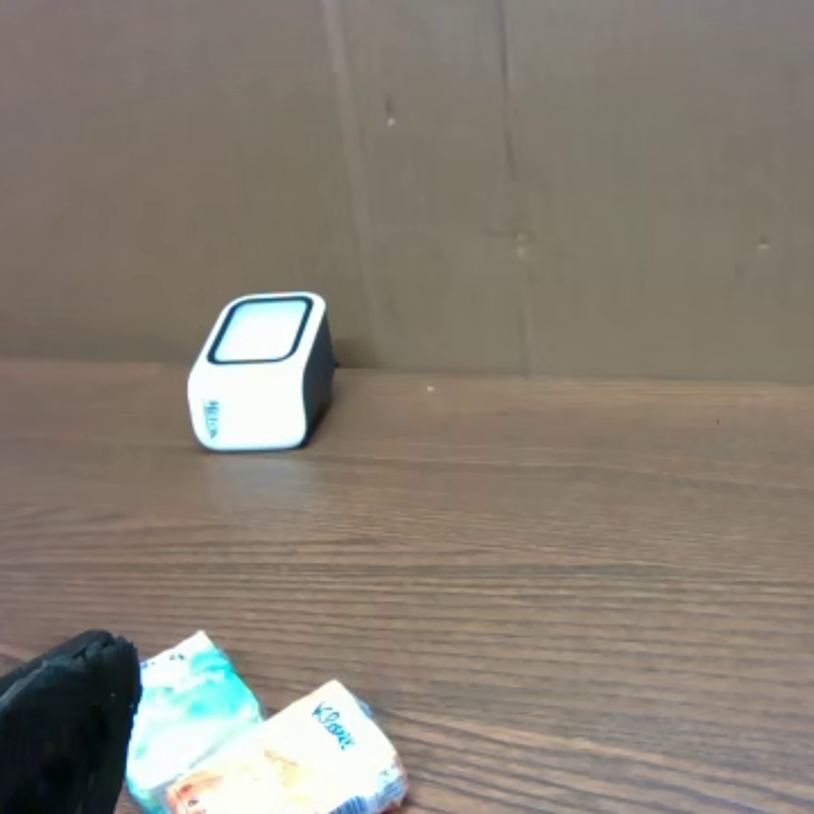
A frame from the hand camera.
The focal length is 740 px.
the green packet fingertip range = 9.8 inches
